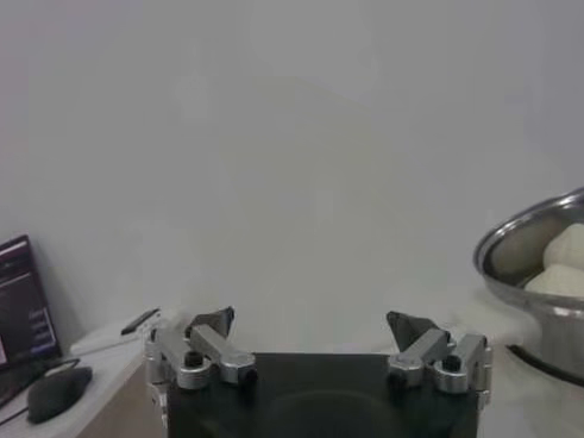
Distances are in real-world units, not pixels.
<question>What is the distance between point (70,183) and point (394,120), measured point to point?</question>
<answer>Approx. 24.7 in.</answer>
<question>Say the depth of point (352,323).</question>
<answer>Approx. 28.6 in.</answer>
<question>Find the distance between point (521,158) and the camera.</question>
<answer>Approx. 25.8 in.</answer>
<question>Depth reading at point (149,229)?</question>
<answer>Approx. 30.0 in.</answer>
<question>what is distance between point (223,221) and point (521,158)</question>
<answer>Approx. 21.0 in.</answer>
<question>Depth of point (223,221) from the viewer?</question>
<answer>Approx. 29.1 in.</answer>
<question>How far do you reckon point (268,236) is from point (149,229)?</question>
<answer>Approx. 9.2 in.</answer>
